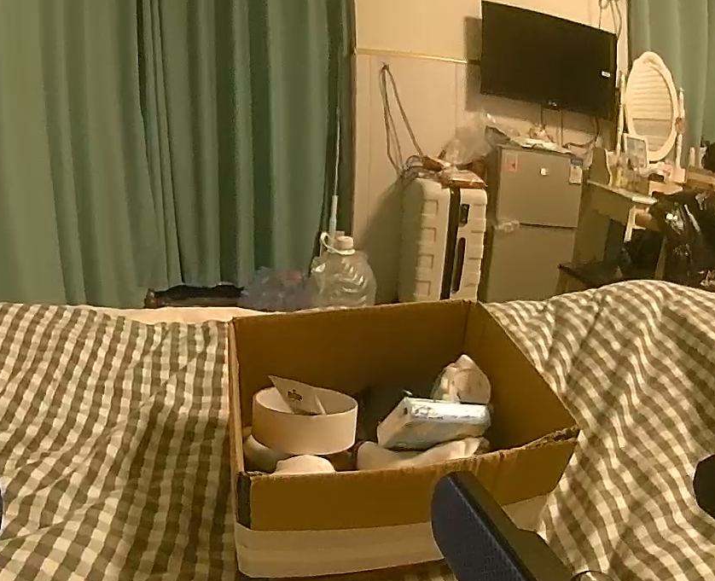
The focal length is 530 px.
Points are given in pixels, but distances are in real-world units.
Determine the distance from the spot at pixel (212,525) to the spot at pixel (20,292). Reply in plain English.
The spot at pixel (212,525) and the spot at pixel (20,292) sit about 1.058 m from each other.
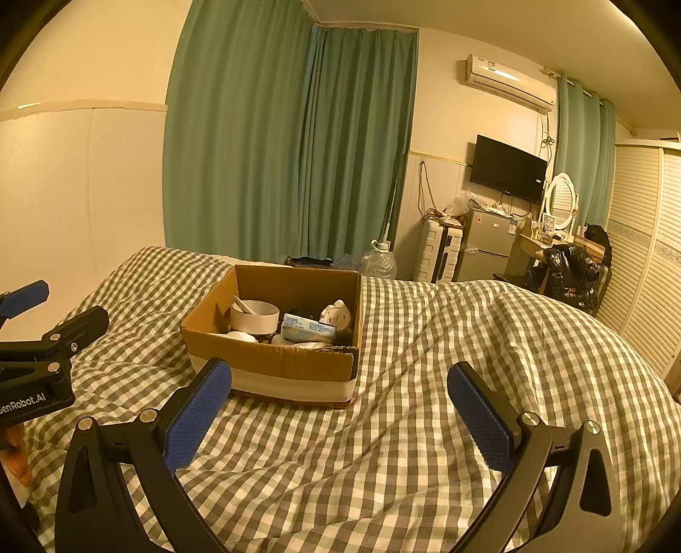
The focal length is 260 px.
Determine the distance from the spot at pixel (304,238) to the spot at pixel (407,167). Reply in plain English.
The spot at pixel (304,238) and the spot at pixel (407,167) sit about 1.156 m from each other.
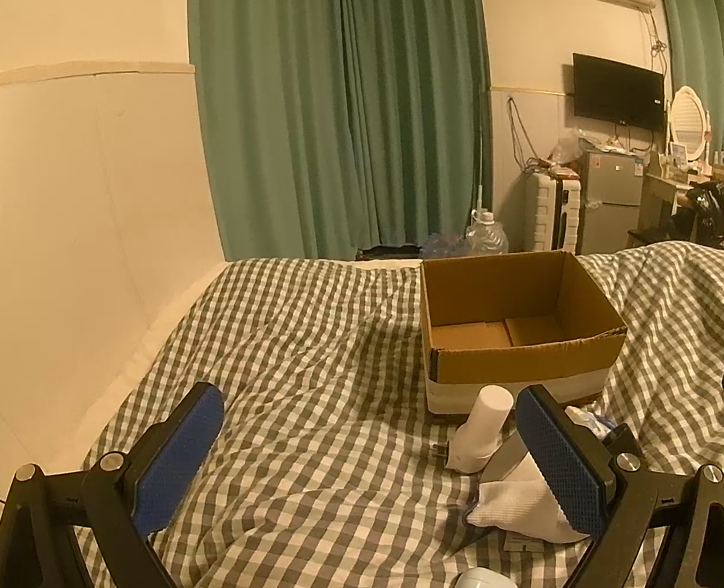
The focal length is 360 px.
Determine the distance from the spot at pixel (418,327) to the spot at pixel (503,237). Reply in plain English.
The spot at pixel (418,327) and the spot at pixel (503,237) sit about 1.462 m from each other.
